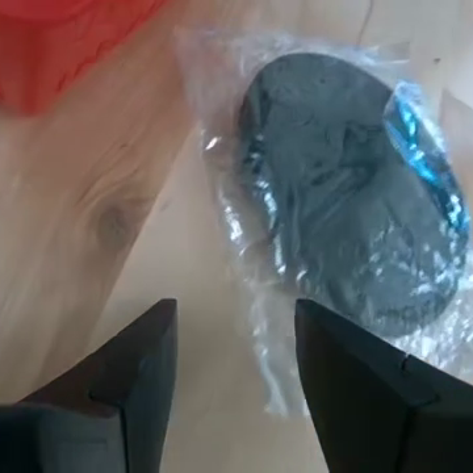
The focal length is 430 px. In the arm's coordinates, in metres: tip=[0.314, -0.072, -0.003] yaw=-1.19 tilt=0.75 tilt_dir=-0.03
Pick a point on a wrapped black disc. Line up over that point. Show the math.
Wrapped black disc: pixel (351, 197)
Going straight down, the gripper lands at: (229, 319)
Offset right in the picture ≈ 0.041 m
Offset up in the picture ≈ 0.040 m
Picture right, in the arm's axes = (cos(yaw), sin(yaw)) = (cos(-1.19), sin(-1.19)) = (0.372, -0.928)
Picture up, in the arm's axes = (-sin(yaw), cos(yaw)) = (0.928, 0.372)
Move = offset right × picture right + offset up × picture up = 0.041 × (0.372, -0.928) + 0.040 × (0.928, 0.372) = (0.052, -0.023) m
Goal = tip + move = (0.314, -0.072) + (0.052, -0.023) = (0.366, -0.095) m
Distance to move = √(0.052² + (-0.023)²) = 0.057 m
Lined up already (within 0.02 m)? 0.057 ≥ 0.02, so no
